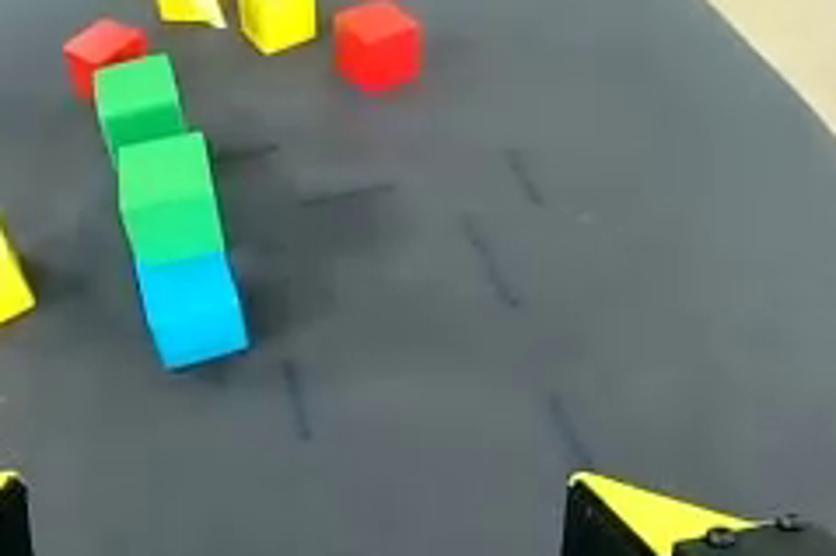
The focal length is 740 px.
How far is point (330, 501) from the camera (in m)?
0.218
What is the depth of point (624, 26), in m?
0.386
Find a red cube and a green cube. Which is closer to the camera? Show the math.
Red cube: at (110, 40), depth ≈ 34.2 cm
Green cube: at (173, 218), depth ≈ 22.7 cm
Compare the depths: 22.7 < 34.2
Closer: green cube
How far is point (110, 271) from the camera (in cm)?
28.3
